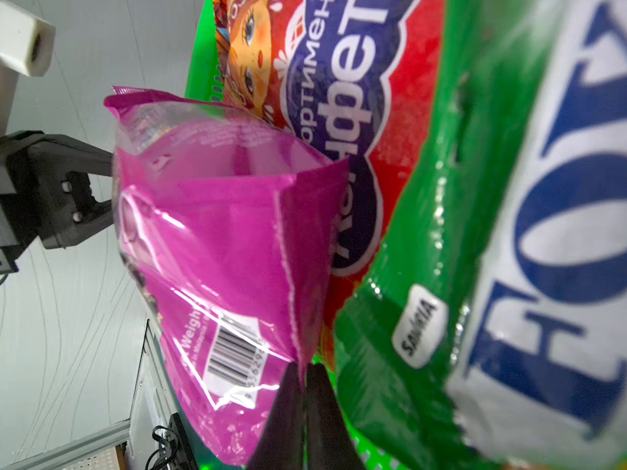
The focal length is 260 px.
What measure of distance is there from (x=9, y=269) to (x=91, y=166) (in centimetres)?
7.2

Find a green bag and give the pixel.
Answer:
(445, 203)

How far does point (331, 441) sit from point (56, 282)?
538 millimetres

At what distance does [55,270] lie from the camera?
1.261ft

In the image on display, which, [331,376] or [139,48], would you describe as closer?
[331,376]

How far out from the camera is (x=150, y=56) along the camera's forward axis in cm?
36.0

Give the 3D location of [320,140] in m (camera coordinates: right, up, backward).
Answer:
(0.002, 0.035, -0.104)

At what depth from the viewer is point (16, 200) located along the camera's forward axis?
0.132 metres

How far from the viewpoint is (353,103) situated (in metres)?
0.089

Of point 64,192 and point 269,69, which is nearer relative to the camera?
point 269,69

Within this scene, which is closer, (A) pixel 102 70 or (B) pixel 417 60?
(B) pixel 417 60

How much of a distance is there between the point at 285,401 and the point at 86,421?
84.3 centimetres

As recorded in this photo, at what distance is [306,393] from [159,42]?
1.551 feet

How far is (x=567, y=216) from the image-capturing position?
0.052m

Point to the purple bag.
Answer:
(221, 227)

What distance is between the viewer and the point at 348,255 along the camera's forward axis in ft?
0.329

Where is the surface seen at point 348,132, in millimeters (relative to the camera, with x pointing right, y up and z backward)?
(12, 34, -94)

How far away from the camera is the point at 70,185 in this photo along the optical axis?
0.154 metres

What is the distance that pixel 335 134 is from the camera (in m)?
0.098
